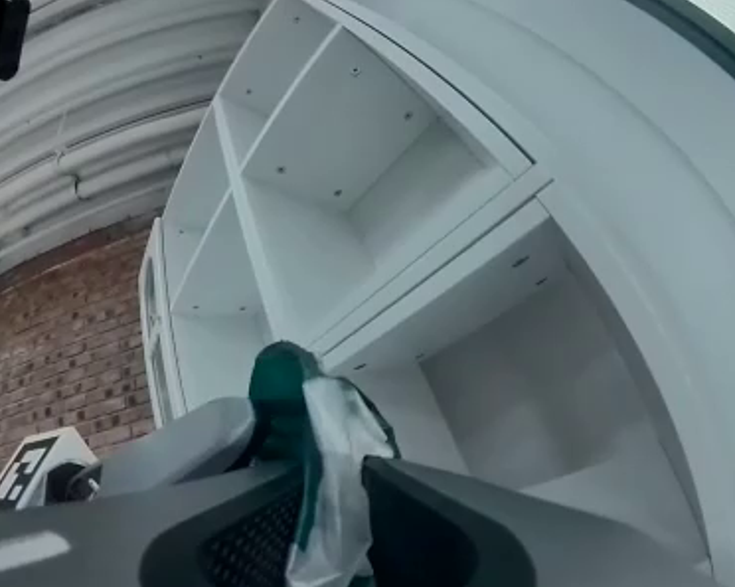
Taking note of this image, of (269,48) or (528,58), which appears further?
(269,48)

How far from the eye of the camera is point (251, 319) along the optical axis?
0.776m

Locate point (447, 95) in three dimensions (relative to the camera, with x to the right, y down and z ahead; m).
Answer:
(0.063, -0.151, 0.206)

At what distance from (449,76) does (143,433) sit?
1.284 meters

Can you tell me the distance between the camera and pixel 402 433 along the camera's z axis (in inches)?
13.09

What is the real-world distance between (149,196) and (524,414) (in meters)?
1.708

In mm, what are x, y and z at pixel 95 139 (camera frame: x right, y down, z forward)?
(-1413, -849, 1129)

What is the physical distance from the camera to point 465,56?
40.2 cm

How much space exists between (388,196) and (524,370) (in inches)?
14.19

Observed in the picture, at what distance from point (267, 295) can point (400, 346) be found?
167 millimetres

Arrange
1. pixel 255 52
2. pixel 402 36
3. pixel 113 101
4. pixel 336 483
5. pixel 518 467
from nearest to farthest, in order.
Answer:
pixel 336 483 → pixel 402 36 → pixel 518 467 → pixel 255 52 → pixel 113 101

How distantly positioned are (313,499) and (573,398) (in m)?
0.368

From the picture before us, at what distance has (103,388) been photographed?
0.888 metres

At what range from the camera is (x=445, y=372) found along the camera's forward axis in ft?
1.421

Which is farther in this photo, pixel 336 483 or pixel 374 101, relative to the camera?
pixel 374 101

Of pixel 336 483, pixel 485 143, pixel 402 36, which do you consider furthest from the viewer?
pixel 402 36

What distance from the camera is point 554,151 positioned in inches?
6.36

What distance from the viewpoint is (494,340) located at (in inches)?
15.48

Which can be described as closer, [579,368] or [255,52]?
[579,368]

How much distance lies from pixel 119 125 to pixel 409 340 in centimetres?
183.6

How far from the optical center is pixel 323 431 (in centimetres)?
9.3

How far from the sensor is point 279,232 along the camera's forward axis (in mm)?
399

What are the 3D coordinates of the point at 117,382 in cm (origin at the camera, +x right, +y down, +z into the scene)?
(-97.8, 34.1, 91.3)
